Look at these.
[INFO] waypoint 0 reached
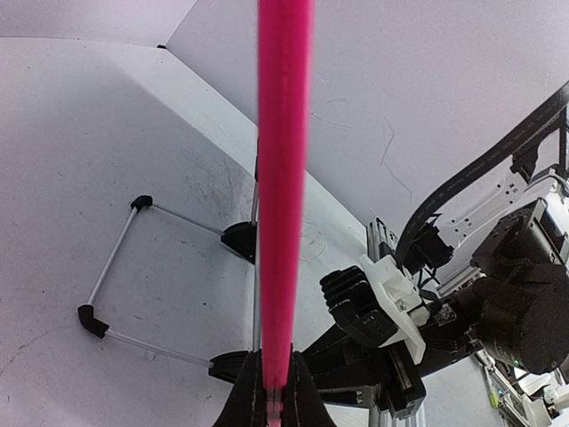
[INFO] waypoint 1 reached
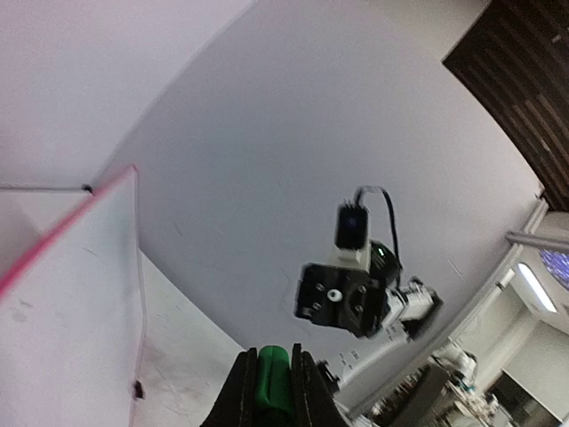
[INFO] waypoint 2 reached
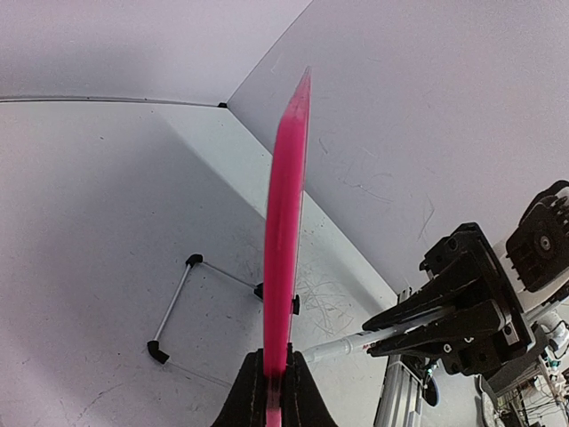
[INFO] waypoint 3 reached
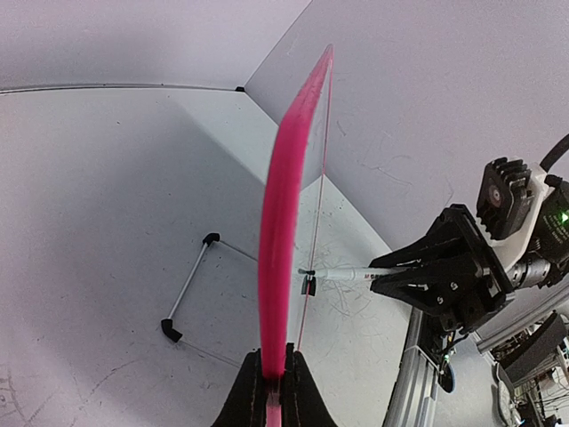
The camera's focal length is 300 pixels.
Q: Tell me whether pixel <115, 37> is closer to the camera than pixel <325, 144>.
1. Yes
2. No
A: 1
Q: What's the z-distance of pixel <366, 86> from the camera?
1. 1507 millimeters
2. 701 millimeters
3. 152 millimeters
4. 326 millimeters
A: 2
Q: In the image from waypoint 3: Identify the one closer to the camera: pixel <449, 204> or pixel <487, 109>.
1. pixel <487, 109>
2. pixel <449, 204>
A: 1
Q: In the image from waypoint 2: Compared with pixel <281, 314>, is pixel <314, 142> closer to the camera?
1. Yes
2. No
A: 2
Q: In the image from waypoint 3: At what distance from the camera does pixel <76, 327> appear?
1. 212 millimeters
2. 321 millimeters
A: 1
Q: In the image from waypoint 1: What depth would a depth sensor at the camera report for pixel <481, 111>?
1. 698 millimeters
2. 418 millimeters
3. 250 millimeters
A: 1
